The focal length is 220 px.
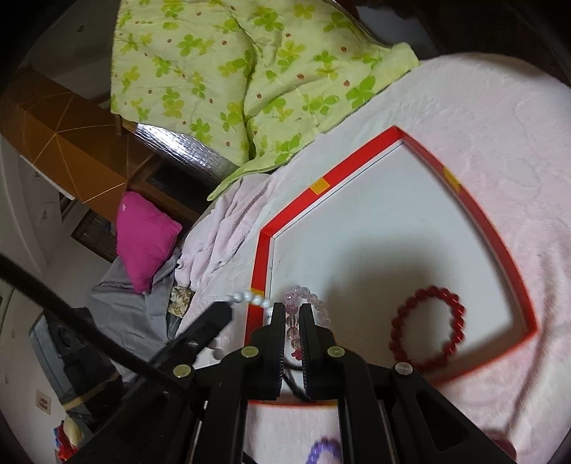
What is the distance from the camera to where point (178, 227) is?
760mm

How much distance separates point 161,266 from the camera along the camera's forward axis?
0.795 m

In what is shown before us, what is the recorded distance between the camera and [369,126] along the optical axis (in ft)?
1.058

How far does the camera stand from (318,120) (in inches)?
19.36

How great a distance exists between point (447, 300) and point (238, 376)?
5.59 inches

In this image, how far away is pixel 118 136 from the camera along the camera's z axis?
0.763m

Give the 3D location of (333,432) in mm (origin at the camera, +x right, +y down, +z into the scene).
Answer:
(38, 154, 136)

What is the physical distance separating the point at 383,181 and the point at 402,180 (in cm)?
2.7

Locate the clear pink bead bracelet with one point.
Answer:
[307,300]

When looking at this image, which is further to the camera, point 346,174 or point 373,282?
point 346,174

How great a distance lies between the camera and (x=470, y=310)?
108 mm

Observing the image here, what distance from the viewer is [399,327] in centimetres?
14.3

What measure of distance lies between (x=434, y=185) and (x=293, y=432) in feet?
0.918

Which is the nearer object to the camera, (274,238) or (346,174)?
(346,174)

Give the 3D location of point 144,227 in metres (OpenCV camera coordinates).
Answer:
(-0.581, -0.095, 0.738)

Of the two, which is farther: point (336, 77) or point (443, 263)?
point (336, 77)

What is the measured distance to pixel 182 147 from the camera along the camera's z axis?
0.861 meters

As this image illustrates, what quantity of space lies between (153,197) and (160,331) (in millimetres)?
560
